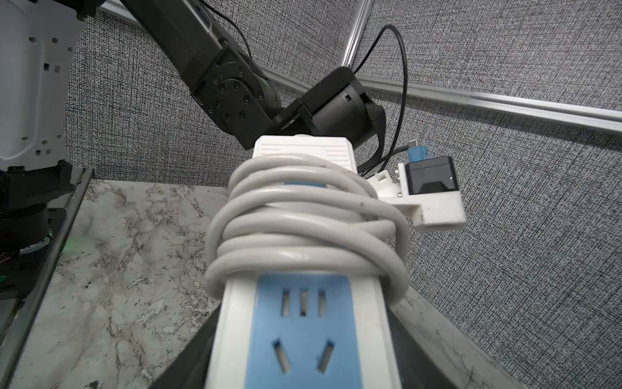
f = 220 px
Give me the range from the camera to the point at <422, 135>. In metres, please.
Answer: Close to 0.647 metres.
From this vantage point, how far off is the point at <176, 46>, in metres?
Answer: Its depth is about 0.200 metres.
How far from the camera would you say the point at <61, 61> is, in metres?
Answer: 0.265 metres or so.
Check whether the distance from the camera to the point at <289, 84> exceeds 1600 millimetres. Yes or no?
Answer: No
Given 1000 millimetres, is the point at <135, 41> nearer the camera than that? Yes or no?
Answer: Yes
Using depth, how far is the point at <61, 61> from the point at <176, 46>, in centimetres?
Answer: It's about 19.1 centimetres.
